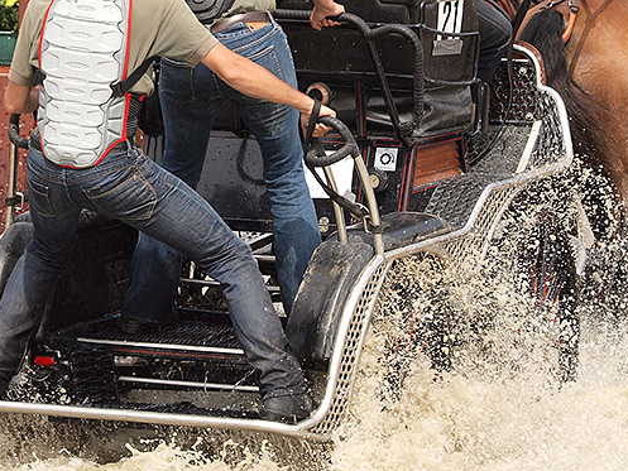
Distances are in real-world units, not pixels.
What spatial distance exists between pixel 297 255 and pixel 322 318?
3.48 ft

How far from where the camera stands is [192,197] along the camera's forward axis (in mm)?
9980

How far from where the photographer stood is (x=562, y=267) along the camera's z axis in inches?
549

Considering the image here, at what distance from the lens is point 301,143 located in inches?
440

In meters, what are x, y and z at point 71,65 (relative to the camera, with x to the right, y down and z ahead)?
(-0.71, -0.50, 9.58)

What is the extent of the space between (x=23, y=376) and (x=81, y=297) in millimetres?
707

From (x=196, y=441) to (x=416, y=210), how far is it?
1816 mm

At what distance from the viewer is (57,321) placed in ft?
37.1

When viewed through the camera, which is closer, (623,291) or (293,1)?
(293,1)

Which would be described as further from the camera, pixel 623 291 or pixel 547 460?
pixel 623 291

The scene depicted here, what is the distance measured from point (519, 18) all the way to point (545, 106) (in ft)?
3.05

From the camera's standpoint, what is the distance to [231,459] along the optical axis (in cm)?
1037

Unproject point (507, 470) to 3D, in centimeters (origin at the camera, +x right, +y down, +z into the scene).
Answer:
(64, 78, 1098)

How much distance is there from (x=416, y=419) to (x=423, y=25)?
143cm

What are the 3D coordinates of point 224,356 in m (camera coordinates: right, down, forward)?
(-0.28, 0.38, 10.48)

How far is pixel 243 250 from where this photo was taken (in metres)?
10.1

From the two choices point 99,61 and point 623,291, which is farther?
point 623,291

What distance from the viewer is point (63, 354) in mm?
10751

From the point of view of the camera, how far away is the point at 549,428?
39.1 feet

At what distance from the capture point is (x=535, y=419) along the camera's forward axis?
12040mm

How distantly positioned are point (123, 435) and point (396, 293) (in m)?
1.04

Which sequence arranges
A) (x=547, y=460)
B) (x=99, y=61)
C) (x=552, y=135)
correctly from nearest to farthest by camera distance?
(x=99, y=61), (x=547, y=460), (x=552, y=135)

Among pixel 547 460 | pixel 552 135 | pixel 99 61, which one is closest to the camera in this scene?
pixel 99 61
